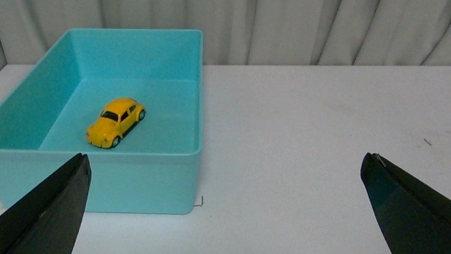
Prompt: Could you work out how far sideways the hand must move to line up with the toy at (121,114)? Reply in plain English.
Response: The lateral shift required before the jaws line up with the toy at (121,114) is 0.103 m to the left.

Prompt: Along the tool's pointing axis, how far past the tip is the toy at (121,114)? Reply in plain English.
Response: The approach-axis offset between the TCP and the toy at (121,114) is 0.305 m.

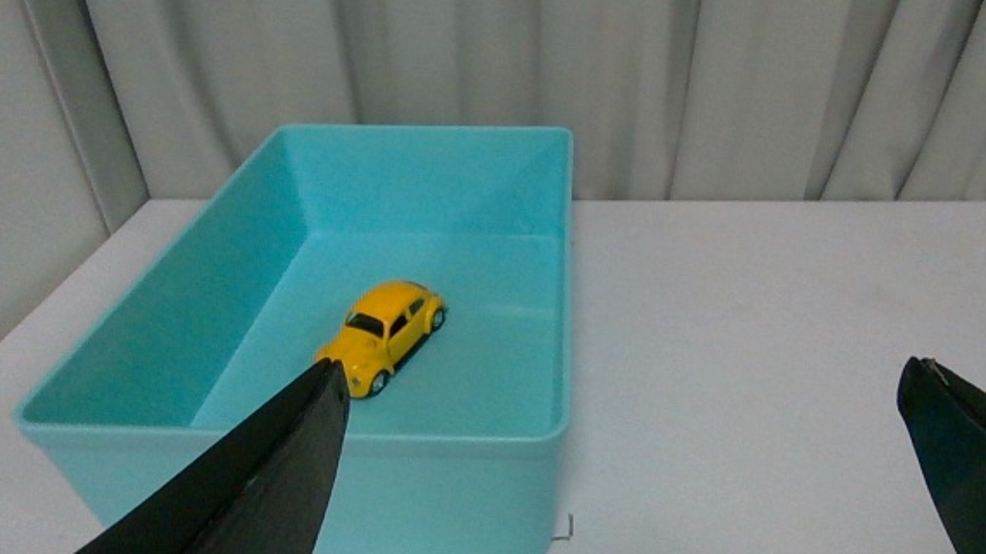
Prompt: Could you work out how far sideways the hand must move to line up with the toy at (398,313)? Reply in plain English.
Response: The lateral shift required before the jaws line up with the toy at (398,313) is 0.105 m to the left.

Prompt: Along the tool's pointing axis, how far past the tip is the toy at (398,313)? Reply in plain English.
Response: The approach-axis offset between the TCP and the toy at (398,313) is 0.269 m.

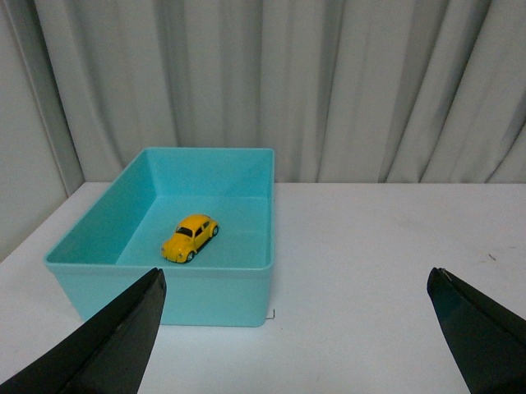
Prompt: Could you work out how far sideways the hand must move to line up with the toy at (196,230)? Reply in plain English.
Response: The lateral shift required before the jaws line up with the toy at (196,230) is 0.103 m to the left.

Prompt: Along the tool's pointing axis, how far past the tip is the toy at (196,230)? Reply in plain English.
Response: The approach-axis offset between the TCP and the toy at (196,230) is 0.305 m.

